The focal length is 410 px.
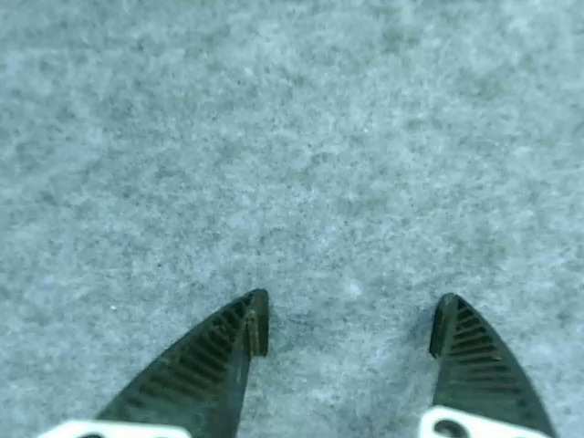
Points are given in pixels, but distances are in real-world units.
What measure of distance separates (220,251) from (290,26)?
0.226ft

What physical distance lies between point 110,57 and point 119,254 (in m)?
0.058

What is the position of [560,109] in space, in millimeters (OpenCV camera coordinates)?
(72, -31, 116)

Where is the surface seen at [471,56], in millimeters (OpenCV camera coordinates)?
(47, -46, 117)

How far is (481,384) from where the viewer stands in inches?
3.34

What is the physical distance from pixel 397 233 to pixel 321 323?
0.115ft

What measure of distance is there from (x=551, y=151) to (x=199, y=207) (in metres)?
0.103

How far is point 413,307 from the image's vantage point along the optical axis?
0.399 ft

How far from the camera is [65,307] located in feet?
0.415

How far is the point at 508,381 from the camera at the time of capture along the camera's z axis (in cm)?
8.6

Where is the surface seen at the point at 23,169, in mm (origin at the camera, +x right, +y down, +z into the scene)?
(-85, -15, 126)

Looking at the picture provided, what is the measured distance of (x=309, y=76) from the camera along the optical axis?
120mm

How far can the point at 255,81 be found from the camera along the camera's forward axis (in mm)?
120

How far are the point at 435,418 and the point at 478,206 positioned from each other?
0.216 feet

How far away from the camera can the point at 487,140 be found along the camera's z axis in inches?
4.68

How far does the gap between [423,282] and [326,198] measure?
0.038m

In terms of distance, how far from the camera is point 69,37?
0.399 feet

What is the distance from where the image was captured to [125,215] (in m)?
0.125
